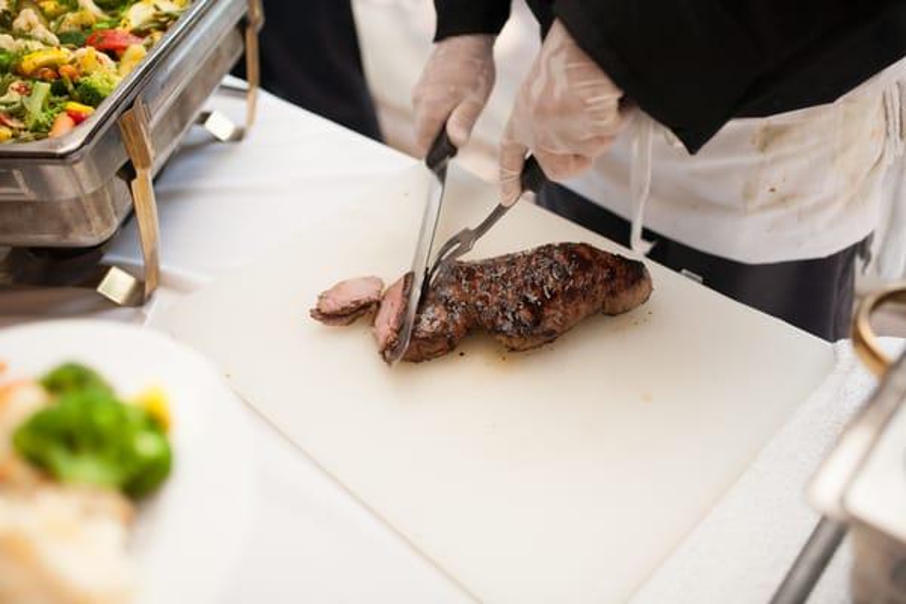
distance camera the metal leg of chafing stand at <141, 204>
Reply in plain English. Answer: The picture puts the metal leg of chafing stand at <141, 204> at a depth of 96cm.
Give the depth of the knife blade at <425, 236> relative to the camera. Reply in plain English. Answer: Measured from the camera, the knife blade at <425, 236> is 97cm away.
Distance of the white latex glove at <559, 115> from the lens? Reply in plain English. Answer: Along the camera's viewing axis, the white latex glove at <559, 115> is 87cm out.
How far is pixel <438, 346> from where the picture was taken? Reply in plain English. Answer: The distance from the camera to pixel <438, 346> comes out to 92cm.
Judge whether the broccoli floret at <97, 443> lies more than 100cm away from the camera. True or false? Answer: false
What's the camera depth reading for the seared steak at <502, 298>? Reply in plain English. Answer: The seared steak at <502, 298> has a depth from the camera of 93cm.
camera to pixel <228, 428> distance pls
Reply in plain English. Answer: In camera coordinates, pixel <228, 428> has a depth of 62cm.
